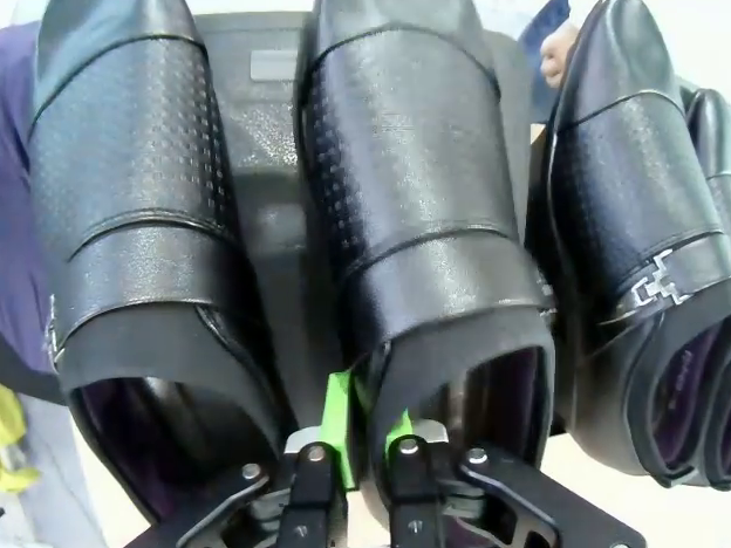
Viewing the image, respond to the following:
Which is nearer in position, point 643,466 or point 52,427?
point 643,466

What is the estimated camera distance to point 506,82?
0.186 m

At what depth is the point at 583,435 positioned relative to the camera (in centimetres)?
20.9

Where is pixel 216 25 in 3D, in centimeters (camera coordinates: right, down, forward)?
(-6.6, -11.1, 15.9)

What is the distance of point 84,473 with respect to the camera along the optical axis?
0.251 meters

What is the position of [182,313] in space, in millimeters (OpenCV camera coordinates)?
(-46, 10, 100)

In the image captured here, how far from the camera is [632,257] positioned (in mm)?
164

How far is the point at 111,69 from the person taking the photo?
4.30 inches

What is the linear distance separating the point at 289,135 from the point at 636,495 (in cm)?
47.4

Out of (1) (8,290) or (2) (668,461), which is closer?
(2) (668,461)

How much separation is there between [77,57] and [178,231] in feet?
0.265

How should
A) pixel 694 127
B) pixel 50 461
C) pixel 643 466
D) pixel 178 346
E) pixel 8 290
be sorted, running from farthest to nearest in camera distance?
1. pixel 50 461
2. pixel 8 290
3. pixel 694 127
4. pixel 643 466
5. pixel 178 346

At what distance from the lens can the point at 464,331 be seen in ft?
0.323

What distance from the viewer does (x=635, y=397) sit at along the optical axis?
165mm

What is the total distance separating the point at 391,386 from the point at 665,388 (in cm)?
17.4

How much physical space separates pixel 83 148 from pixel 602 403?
245 millimetres

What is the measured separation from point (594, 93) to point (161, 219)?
7.51 inches

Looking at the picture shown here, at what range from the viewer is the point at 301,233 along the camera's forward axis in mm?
185

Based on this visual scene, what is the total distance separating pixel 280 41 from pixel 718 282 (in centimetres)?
21.9

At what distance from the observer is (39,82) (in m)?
0.112

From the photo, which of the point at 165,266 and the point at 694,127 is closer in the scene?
the point at 165,266

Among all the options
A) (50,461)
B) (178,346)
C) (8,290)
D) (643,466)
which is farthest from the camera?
(50,461)

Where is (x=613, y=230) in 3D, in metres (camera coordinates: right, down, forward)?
(0.113, -0.021, 0.171)
